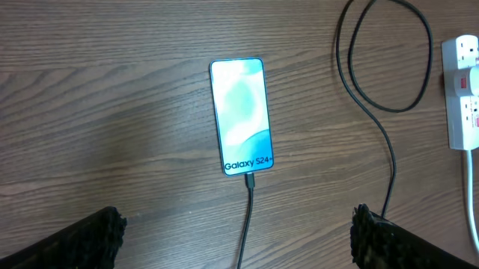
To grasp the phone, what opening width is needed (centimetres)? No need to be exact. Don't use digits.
seven centimetres
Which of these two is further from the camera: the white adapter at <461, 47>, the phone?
the white adapter
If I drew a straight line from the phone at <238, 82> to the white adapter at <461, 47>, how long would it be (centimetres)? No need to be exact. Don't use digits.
forty-one centimetres
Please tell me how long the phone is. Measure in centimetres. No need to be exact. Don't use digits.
sixteen centimetres
